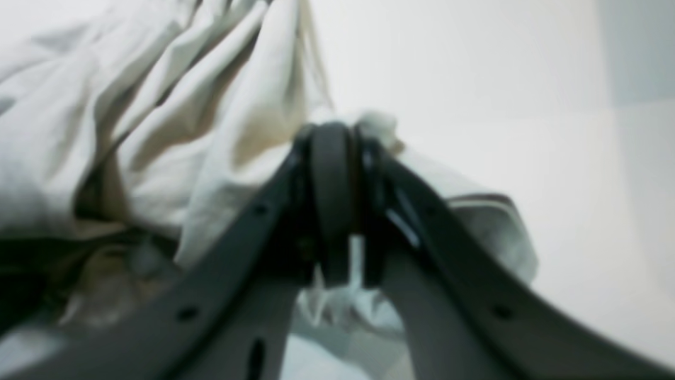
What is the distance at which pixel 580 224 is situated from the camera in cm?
26.0

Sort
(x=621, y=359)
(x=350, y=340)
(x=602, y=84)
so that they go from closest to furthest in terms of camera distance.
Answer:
1. (x=621, y=359)
2. (x=350, y=340)
3. (x=602, y=84)

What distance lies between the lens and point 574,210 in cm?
26.4

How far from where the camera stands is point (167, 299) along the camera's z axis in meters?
0.06

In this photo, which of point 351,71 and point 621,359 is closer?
point 621,359

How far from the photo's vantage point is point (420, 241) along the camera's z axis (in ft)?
0.25

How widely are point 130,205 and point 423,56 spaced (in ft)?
0.77

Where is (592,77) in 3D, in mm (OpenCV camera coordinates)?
(213, -94, 313)

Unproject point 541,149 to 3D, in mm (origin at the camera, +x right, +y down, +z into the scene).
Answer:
(151, -30, 281)

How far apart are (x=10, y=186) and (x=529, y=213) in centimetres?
28.5

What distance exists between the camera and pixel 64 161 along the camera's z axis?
0.573ft

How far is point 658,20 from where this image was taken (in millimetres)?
350

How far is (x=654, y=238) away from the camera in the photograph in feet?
0.85

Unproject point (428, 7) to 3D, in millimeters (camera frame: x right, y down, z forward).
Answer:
(79, -158, 329)

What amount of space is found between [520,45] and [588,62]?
60 millimetres

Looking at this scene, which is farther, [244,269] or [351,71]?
[351,71]

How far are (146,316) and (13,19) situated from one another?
34.6cm

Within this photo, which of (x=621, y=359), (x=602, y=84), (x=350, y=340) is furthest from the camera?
(x=602, y=84)

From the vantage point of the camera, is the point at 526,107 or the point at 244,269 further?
the point at 526,107

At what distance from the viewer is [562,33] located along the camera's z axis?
33.1 cm

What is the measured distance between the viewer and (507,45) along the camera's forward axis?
319mm

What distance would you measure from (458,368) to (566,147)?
27.5 centimetres
